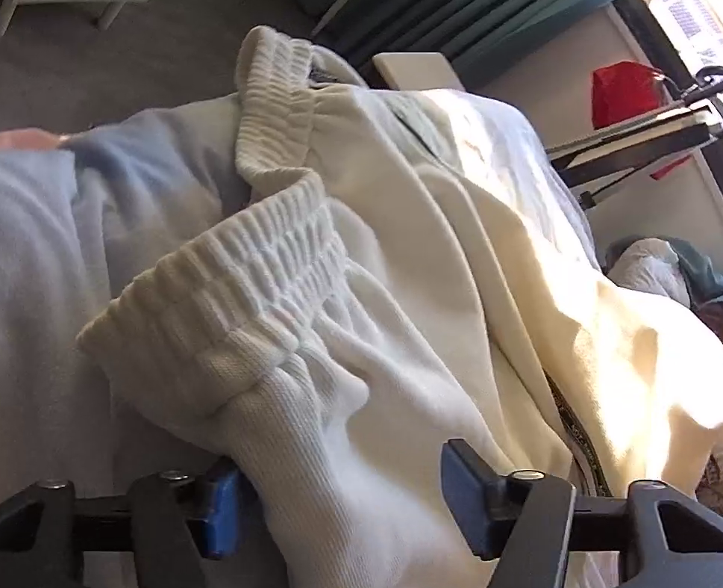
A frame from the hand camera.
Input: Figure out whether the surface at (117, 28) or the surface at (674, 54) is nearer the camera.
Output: surface at (117, 28)
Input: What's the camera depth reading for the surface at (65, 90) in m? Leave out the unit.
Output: 1.09
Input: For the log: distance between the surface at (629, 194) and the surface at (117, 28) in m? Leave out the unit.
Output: 1.68
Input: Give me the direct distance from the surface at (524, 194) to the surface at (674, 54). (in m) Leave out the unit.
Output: 1.45
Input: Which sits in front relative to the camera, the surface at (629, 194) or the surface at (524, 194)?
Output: surface at (524, 194)
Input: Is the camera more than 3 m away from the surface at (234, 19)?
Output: Nope.
